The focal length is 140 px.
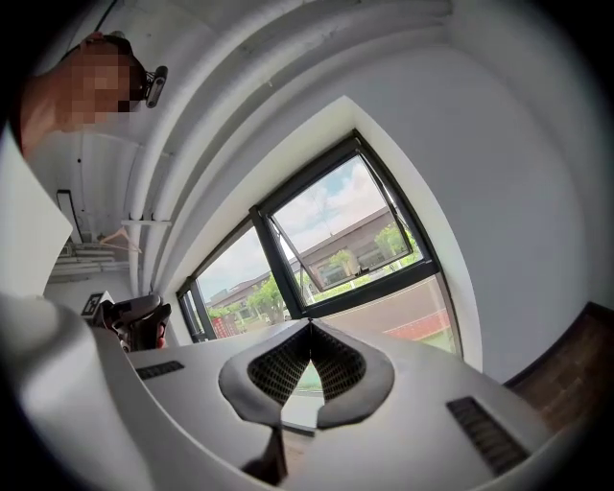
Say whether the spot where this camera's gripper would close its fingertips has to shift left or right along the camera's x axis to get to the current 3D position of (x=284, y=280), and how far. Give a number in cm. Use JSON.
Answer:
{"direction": "left", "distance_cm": 14.8}

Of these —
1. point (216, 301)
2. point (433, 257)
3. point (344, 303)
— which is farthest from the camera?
point (216, 301)

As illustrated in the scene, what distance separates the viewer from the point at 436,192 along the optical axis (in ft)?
1.145

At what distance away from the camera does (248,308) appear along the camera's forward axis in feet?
3.960

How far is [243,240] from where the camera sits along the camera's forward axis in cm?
115.8

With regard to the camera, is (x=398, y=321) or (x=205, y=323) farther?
(x=205, y=323)

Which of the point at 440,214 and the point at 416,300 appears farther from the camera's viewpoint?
the point at 416,300

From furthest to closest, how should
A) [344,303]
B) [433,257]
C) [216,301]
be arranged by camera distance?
[216,301] > [344,303] > [433,257]

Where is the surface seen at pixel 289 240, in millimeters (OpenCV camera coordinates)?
(-137, -54, 1005)

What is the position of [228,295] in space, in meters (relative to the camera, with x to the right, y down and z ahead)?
(-0.819, 0.491, 1.334)

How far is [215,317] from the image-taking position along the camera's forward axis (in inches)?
59.77

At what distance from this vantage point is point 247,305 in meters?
1.211

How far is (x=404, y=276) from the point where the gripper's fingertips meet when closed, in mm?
730

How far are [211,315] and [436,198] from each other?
2.293 metres

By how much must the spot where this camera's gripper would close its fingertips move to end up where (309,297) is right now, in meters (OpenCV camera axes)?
(0.011, 0.277, 0.822)

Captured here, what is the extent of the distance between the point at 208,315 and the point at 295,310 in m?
1.557

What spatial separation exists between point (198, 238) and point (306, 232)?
0.869 m

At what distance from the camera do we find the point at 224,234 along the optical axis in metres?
1.167

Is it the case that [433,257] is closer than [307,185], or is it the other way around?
[433,257]

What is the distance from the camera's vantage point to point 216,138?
0.588m

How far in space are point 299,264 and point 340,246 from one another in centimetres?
28.9

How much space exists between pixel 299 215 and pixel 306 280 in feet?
1.464

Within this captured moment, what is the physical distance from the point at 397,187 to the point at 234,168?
2.976 feet

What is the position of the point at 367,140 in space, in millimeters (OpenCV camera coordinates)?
(312, -569, 630)

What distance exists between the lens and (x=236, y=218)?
1.031m

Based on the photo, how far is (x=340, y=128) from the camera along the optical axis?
65.5 centimetres

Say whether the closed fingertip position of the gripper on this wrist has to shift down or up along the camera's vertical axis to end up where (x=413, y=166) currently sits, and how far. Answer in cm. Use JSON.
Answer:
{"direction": "up", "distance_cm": 32.5}
